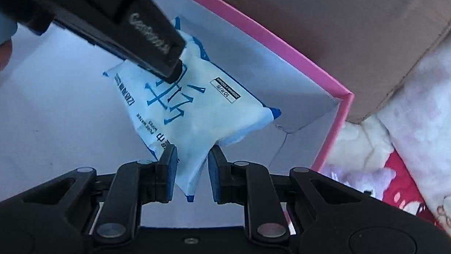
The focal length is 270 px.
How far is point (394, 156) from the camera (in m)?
0.25
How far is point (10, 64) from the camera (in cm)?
24.8
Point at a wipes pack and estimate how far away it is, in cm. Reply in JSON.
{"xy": [204, 110], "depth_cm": 14.3}
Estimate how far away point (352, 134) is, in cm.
26.0
